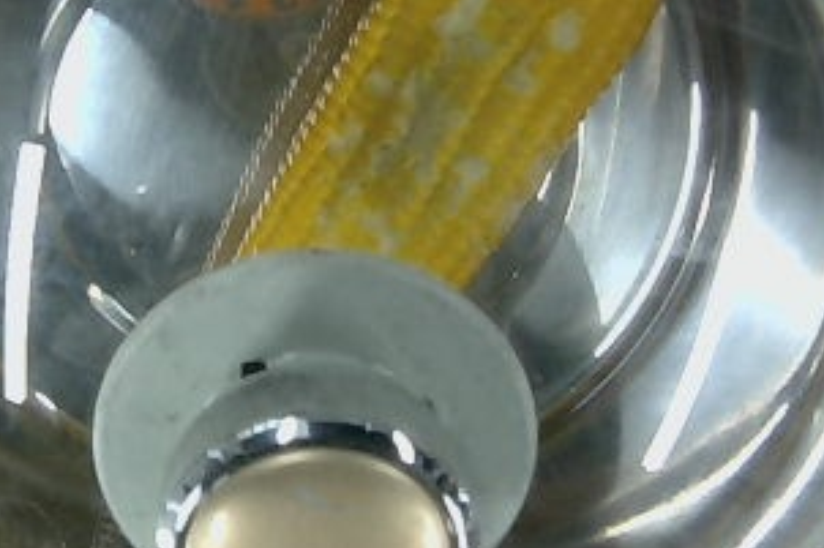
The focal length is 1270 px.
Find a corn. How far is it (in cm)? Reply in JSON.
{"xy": [421, 134], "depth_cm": 25.4}
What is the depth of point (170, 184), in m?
0.331
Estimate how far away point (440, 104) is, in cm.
25.0
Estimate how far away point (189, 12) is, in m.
0.310
